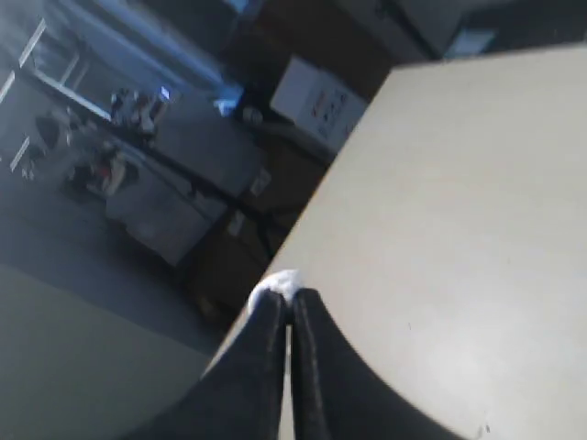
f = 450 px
depth of the point at (108, 264)
Use cm.
About 184.5 centimetres from the camera.
Give me the difference in range between the point at (219, 299) and the point at (239, 377), the first being farther. Use cm.
Just about 178.2 centimetres.
What's the camera's distance to the point at (540, 156) in cm?
49.5 centimetres or so.
Would the point at (455, 249) be farther from the viewpoint than the point at (428, 400)? (yes/no)
yes
How far does the point at (213, 243) lie from the point of view of this shot in cm?
193.6 centimetres from the camera.
How far do you reckon the point at (239, 377) is from the point at (219, 299) in cm?
I'd say 184.4 centimetres.
